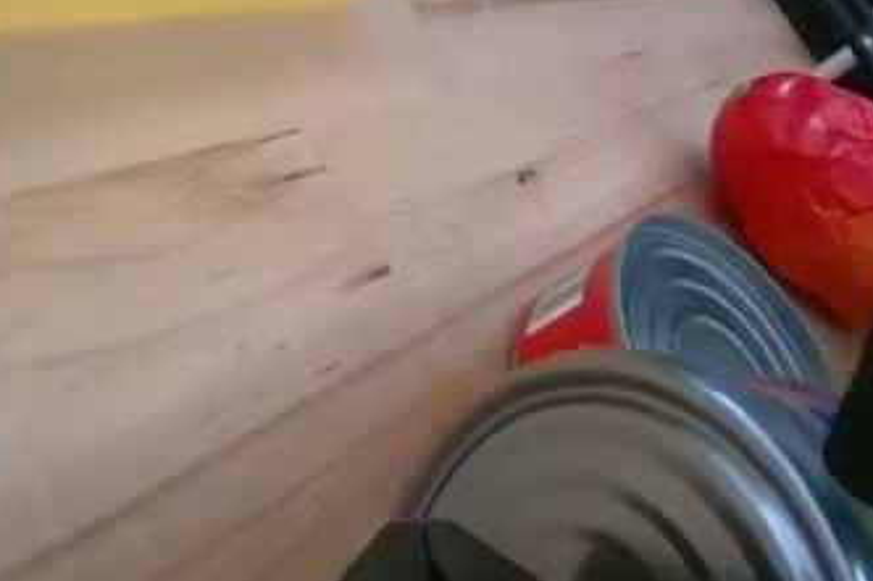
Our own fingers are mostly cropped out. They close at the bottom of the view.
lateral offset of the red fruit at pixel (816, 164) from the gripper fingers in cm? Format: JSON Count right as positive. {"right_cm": 14}
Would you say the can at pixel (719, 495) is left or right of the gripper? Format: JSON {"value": "right"}
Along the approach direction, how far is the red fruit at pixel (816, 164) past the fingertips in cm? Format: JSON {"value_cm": 19}
